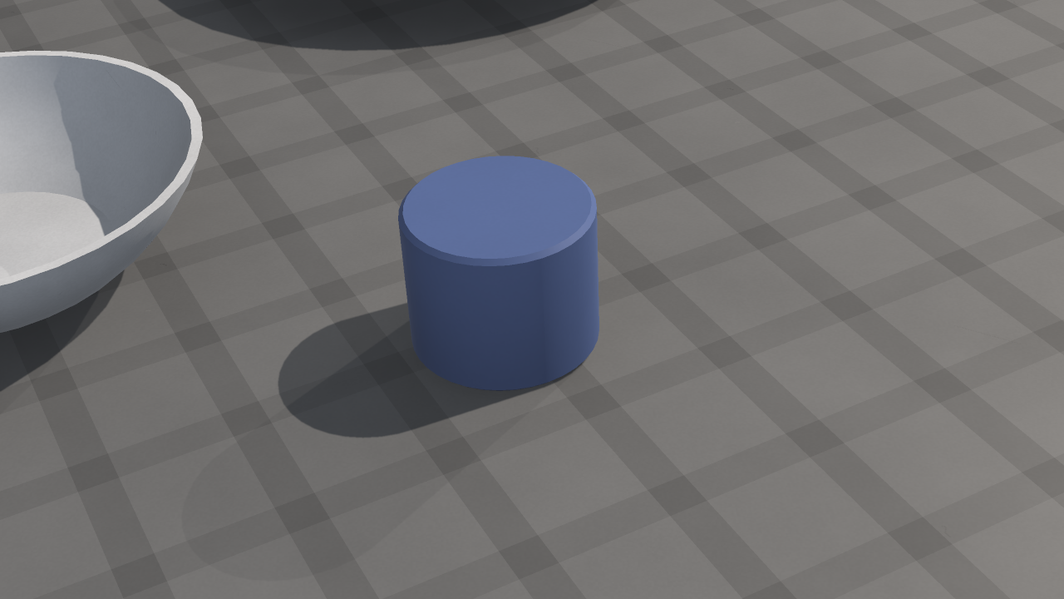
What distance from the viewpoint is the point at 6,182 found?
46.6cm

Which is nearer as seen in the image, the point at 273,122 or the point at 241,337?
the point at 241,337

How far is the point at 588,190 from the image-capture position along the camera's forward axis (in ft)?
1.26

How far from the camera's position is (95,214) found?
453 mm

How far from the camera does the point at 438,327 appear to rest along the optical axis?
38.0 centimetres

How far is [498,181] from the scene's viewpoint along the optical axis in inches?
15.35

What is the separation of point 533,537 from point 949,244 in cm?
15.9

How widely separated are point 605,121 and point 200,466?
0.614 ft

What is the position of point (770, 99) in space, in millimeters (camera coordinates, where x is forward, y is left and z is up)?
(499, -77, 65)

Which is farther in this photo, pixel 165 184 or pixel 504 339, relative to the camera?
pixel 165 184

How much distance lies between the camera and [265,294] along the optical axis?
424 millimetres

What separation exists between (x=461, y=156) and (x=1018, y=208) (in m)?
0.17

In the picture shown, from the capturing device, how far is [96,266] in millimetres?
387

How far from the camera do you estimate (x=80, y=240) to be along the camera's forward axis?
17.41 inches

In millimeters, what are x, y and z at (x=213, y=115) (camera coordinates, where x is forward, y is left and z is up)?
(507, 104, 60)

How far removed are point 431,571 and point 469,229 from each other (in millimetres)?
85

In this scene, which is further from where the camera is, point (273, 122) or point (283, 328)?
point (273, 122)
